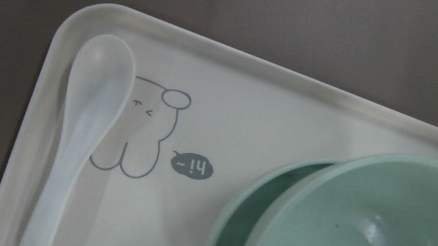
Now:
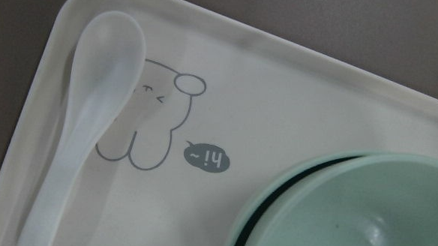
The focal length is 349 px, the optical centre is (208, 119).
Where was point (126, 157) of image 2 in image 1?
[118, 166]
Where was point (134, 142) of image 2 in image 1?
[125, 153]
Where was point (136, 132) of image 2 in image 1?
[127, 143]
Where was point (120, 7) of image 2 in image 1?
[111, 29]
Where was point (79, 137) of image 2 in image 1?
[75, 149]
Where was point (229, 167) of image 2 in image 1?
[212, 174]
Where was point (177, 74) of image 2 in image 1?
[164, 90]
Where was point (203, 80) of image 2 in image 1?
[188, 95]
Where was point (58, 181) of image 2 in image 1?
[56, 189]
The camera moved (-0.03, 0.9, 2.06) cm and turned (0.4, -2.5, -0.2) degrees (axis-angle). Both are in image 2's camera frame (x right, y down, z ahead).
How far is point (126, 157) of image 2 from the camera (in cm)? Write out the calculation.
Same point in image 1: (118, 166)
Lens distortion: small
Without the rotation = (118, 166) rotated by (-0.4, 2.5, 0.2) degrees = (134, 168)
Shift in y = 168 - 157 = 11 px
Pixels from centre = 168 - 119 = 49 px
Depth = (focal length × move down - pixels from centre × move ahead) / shift = (349 × 0.9 - 49 × 2.06) / 11 = (314.1 - 100.94) / 11 = 213.16 / 11 = 19.4 cm
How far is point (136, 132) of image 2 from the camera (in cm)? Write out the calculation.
Same point in image 1: (127, 143)
Lens distortion: small
Without the rotation = (127, 143) rotated by (-0.4, 2.5, 0.2) degrees = (143, 145)
Shift in y = 145 - 132 = 13 px
Pixels from centre = 145 - 119 = 26 px
Depth = (focal length × move down - pixels from centre × move ahead) / shift = (349 × 0.9 - 26 × 2.06) / 13 = (314.1 - 53.56) / 13 = 260.54 / 13 = 20.0 cm
